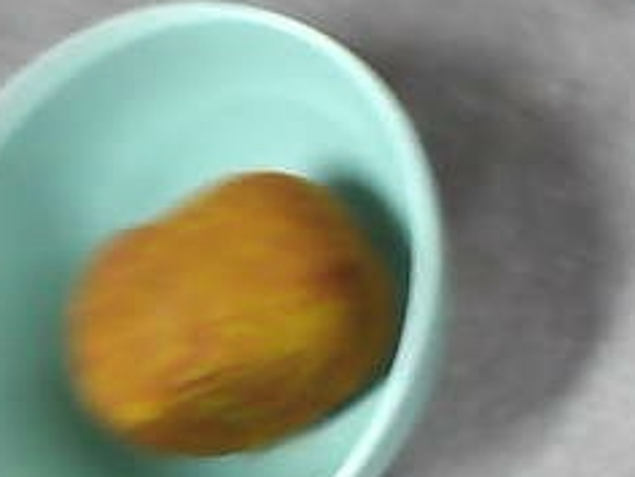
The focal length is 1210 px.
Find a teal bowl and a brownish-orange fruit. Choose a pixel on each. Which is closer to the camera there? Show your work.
Teal bowl: pixel (168, 101), depth ~ 27.2 cm
Brownish-orange fruit: pixel (227, 319), depth ~ 24.3 cm
Comparison: 24.3 < 27.2
Closer: brownish-orange fruit
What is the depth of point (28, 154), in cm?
27.0
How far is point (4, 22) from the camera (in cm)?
34.6
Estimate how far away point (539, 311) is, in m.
0.266
